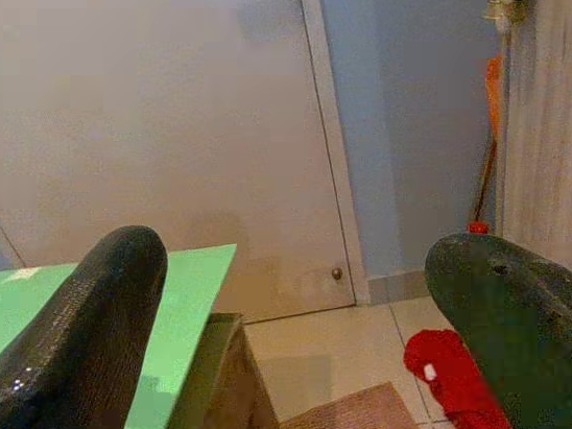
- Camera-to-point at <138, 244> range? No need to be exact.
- Maybe 90 millimetres.
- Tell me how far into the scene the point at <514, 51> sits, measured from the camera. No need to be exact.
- I'd estimate 564 millimetres.
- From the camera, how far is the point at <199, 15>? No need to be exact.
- Maybe 853 millimetres.
